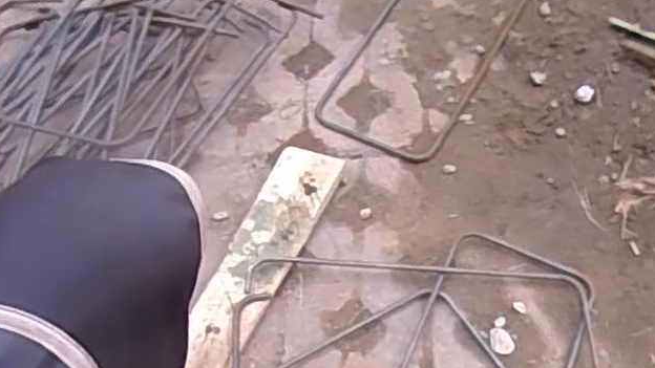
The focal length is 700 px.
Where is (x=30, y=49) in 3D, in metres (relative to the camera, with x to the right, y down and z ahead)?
(-0.384, -0.172, 0.992)

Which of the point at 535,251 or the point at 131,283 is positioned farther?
the point at 535,251

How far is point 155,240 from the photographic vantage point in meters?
0.402

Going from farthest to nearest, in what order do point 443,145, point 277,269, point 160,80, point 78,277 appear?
point 160,80, point 443,145, point 277,269, point 78,277

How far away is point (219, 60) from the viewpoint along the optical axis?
0.943 meters

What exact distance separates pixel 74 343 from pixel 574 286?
0.505 m

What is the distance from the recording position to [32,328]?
369mm

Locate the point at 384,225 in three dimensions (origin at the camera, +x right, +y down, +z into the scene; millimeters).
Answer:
(66, 48, 775)

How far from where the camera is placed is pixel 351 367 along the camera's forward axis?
0.682 m

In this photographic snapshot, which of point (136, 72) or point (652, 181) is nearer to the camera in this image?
point (652, 181)

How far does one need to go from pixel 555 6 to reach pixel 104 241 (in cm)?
74.1

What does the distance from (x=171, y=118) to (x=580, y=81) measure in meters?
0.507

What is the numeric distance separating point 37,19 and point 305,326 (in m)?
0.590

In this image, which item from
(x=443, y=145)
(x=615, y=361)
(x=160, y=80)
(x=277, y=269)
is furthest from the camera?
(x=160, y=80)

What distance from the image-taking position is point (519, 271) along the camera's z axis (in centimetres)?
71.4

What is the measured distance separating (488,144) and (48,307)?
57.3 cm

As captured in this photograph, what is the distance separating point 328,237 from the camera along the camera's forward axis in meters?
0.776

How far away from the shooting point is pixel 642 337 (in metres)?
0.662

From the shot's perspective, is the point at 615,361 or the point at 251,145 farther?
the point at 251,145

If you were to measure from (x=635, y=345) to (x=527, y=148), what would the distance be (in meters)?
0.266

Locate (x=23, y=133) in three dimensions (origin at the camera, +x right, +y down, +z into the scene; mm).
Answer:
(-340, -54, 849)

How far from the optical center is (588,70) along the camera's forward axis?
0.862 meters

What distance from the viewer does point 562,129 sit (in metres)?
0.821
